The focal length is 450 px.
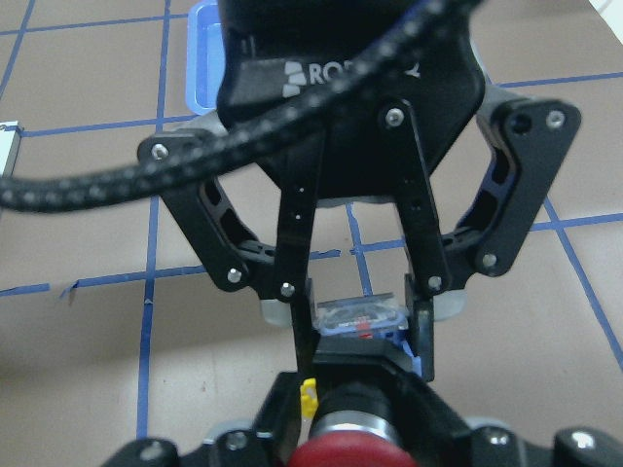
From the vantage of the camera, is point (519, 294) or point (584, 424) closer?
point (584, 424)

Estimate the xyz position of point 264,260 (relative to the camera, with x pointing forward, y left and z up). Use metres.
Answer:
(0.162, 0.019, -0.011)

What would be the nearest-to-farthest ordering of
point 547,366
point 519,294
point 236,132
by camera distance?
1. point 236,132
2. point 547,366
3. point 519,294

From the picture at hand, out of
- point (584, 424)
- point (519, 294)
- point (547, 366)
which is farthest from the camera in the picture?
point (519, 294)

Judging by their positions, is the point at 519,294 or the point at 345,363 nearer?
the point at 345,363

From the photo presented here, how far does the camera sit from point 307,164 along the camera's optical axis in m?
0.139

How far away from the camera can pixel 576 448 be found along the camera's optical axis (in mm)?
97

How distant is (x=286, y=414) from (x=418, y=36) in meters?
0.102

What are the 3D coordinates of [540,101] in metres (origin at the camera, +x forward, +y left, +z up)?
(0.134, -0.067, 0.038)

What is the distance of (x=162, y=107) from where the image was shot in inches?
25.26

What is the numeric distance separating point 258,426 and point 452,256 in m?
0.085

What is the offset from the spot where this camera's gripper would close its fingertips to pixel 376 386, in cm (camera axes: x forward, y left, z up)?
(-1.7, -0.8, 1.0)

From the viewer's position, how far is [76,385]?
1.454 feet

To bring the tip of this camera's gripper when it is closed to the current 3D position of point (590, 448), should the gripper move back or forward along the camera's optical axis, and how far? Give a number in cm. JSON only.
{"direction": "back", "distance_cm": 6.3}

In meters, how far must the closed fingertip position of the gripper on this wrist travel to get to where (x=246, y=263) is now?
0.060

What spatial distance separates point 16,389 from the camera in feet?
1.450

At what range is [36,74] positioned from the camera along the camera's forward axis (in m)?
0.684

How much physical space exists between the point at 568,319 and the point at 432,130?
0.420 metres

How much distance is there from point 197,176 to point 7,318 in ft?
1.642

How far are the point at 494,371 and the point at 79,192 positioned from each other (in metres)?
0.440

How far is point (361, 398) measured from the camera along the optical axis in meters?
0.135

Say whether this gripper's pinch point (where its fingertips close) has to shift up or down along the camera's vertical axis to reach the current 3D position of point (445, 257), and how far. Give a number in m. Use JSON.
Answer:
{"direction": "up", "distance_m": 0.051}

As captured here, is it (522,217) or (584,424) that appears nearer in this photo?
(522,217)

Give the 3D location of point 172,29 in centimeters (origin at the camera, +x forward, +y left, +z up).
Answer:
(73.2, 23.5, 32.8)

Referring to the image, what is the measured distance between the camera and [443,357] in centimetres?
45.2

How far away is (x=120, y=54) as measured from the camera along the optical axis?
70.3cm

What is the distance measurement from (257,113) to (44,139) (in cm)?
60.3
